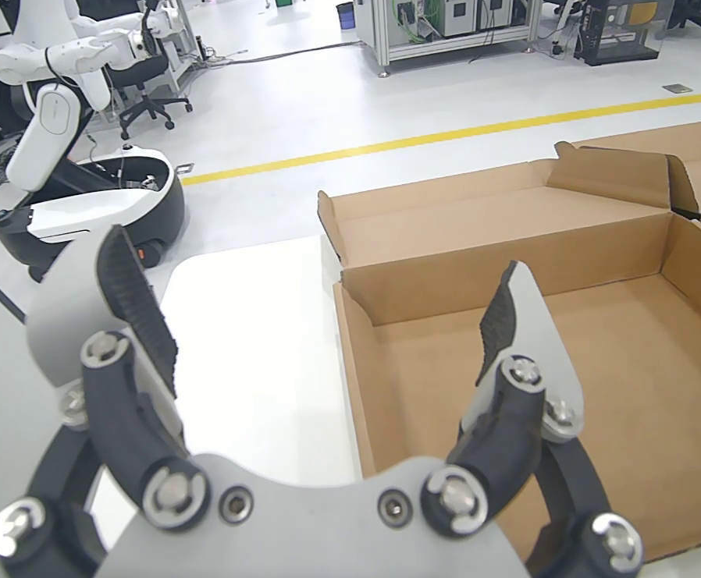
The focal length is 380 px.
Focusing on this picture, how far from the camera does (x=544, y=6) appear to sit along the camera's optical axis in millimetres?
2705

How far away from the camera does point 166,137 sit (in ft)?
7.941

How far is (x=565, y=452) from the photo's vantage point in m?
0.084

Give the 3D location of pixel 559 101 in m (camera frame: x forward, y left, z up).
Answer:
(2.139, -1.218, 1.083)

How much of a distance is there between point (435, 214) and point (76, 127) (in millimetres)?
1399

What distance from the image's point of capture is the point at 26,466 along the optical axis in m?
0.461

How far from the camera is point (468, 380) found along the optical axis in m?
0.323

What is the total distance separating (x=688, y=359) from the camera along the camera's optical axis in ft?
1.028

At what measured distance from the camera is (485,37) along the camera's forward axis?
8.616ft

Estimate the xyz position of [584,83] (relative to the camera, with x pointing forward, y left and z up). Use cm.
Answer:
(225.9, -145.3, 126.2)

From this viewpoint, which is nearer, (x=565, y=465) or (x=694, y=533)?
(x=565, y=465)

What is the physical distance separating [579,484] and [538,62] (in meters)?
3.224

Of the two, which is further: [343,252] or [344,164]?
[344,164]

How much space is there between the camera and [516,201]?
0.471m

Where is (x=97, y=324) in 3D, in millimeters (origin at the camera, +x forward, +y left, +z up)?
(81, 58, -9)

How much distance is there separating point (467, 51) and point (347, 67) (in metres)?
0.952

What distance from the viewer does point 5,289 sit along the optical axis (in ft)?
5.056

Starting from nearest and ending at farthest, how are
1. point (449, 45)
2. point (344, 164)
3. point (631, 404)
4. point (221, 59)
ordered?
point (631, 404), point (344, 164), point (449, 45), point (221, 59)

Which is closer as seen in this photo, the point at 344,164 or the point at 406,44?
the point at 344,164

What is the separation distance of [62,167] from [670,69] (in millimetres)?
3491

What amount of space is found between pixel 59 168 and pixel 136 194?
368mm

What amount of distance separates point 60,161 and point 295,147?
3.942ft

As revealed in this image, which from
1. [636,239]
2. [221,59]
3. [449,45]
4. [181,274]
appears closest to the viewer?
[636,239]
